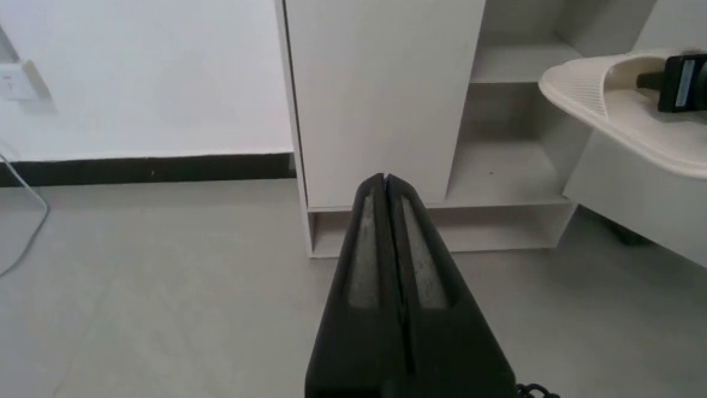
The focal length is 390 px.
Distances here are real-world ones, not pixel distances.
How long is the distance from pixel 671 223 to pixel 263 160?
0.850m

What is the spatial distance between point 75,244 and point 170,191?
0.770 ft

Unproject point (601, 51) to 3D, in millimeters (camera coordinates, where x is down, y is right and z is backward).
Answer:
(-248, 415, -659)

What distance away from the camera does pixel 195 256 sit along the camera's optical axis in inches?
33.64

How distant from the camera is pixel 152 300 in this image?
77.7 cm

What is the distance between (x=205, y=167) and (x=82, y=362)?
1.635ft

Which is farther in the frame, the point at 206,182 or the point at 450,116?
the point at 206,182

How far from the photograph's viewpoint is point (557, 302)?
0.791 meters

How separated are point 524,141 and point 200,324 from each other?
2.598 feet

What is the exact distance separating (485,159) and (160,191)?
0.791 m

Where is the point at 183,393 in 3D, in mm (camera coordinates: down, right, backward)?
(327, -286, -647)

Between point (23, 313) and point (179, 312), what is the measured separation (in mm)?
305

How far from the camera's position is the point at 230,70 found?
2.806 feet

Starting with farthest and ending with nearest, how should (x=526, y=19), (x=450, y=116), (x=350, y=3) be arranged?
(x=526, y=19) → (x=450, y=116) → (x=350, y=3)

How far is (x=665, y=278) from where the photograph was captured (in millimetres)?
840

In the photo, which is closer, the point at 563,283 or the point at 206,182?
the point at 563,283

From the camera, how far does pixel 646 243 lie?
2.952 ft

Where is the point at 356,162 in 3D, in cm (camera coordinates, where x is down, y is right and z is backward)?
(-6.2, 0.3, -68.4)

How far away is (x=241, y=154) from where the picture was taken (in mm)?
988

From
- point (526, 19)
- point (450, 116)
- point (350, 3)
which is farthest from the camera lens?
point (526, 19)

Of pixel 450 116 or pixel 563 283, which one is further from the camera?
pixel 563 283

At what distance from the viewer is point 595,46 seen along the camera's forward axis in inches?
26.60

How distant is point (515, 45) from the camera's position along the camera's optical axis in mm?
746
